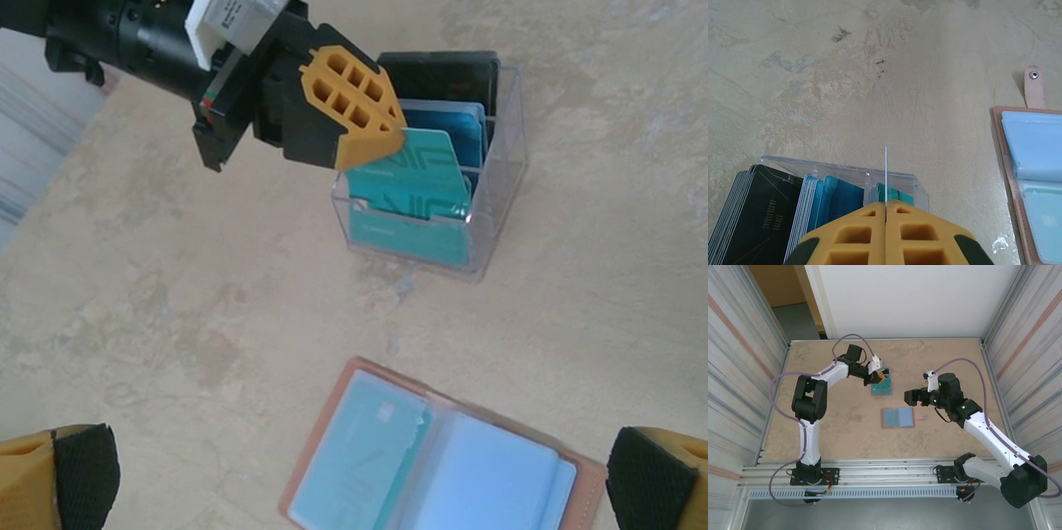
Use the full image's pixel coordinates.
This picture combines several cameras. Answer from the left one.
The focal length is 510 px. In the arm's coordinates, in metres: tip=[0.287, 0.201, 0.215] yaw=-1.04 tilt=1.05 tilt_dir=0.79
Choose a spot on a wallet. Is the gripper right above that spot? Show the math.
Wallet: pixel (501, 489)
Where the gripper would land: (527, 519)
Error right in the picture ≈ -0.010 m
Error up in the picture ≈ 0.014 m
Picture right, in the arm's axes = (cos(yaw), sin(yaw)) = (cos(-1.04), sin(-1.04)) = (0.506, -0.862)
Picture up, in the arm's axes = (-sin(yaw), cos(yaw)) = (0.862, 0.506)
Move = error right × picture right + error up × picture up = -0.010 × (0.506, -0.862) + 0.014 × (0.862, 0.506) = (0.007, 0.016) m
New position = tip + move = (0.287, 0.201) + (0.007, 0.016) = (0.294, 0.217) m
Distance to move = √(0.007² + 0.016²) = 0.017 m
Lined up (within 0.02 m)? 0.017 < 0.02, so yes
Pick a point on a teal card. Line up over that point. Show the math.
Teal card: pixel (411, 174)
Where the gripper would land: (527, 519)
Error right in the picture ≈ -0.031 m
Error up in the picture ≈ 0.190 m
Picture right, in the arm's axes = (cos(yaw), sin(yaw)) = (cos(-1.04), sin(-1.04)) = (0.506, -0.862)
Picture up, in the arm's axes = (-sin(yaw), cos(yaw)) = (0.862, 0.506)
Move = error right × picture right + error up × picture up = -0.031 × (0.506, -0.862) + 0.190 × (0.862, 0.506) = (0.148, 0.123) m
New position = tip + move = (0.287, 0.201) + (0.148, 0.123) = (0.435, 0.324) m
Distance to move = √(0.148² + 0.123²) = 0.192 m
Lined up before moving (within 0.02 m)? 0.192 ≥ 0.02, so no
